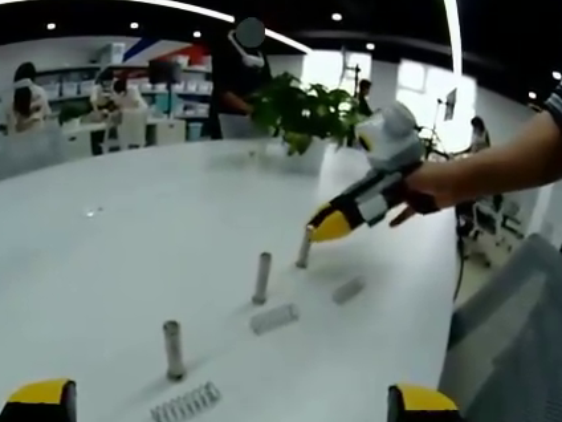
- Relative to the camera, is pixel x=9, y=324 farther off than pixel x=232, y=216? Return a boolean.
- False
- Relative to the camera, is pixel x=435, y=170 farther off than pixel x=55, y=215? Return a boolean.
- False
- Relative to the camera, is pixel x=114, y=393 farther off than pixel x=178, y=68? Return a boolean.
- False
